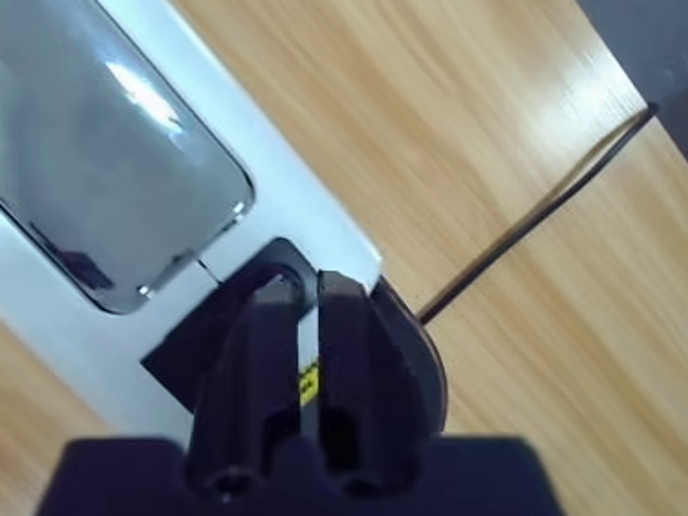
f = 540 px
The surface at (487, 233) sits 16.0 inches from the camera.
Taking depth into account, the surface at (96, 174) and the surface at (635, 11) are 62.4 inches apart.
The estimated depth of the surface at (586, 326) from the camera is 16.8 inches.
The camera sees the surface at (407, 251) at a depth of 15.3 inches.
